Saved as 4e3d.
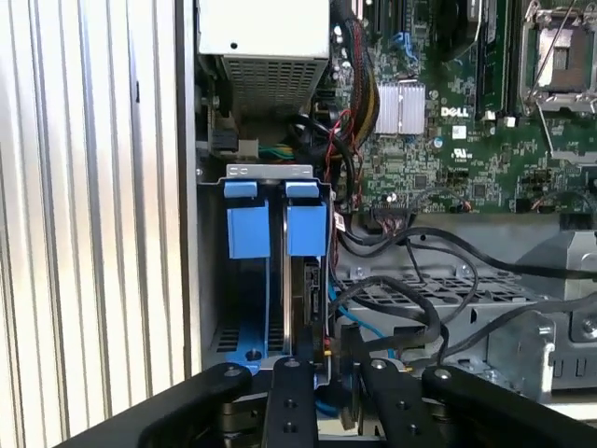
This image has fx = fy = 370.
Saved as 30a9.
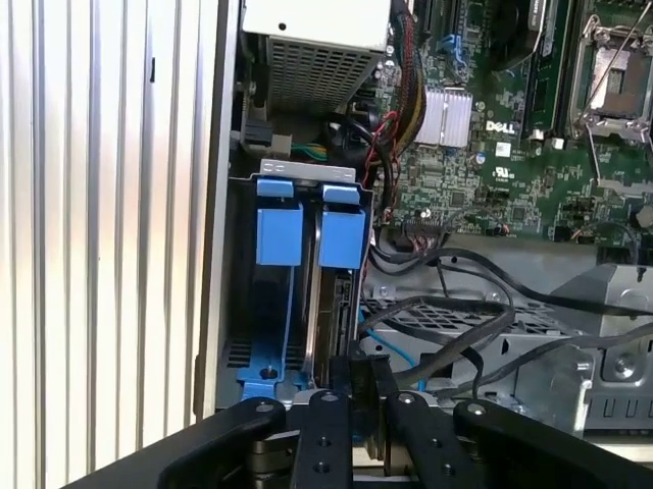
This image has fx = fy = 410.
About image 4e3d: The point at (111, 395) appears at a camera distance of 333 mm.
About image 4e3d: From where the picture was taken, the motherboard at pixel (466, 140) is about 340 mm away.
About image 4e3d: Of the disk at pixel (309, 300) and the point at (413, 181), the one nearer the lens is the disk at pixel (309, 300).
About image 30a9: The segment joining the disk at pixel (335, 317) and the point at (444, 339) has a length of 83 mm.
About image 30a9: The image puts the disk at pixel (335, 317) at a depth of 199 mm.
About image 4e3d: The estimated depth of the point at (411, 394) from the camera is 92 mm.
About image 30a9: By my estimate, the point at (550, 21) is 316 mm from the camera.
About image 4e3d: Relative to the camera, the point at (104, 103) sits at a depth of 315 mm.
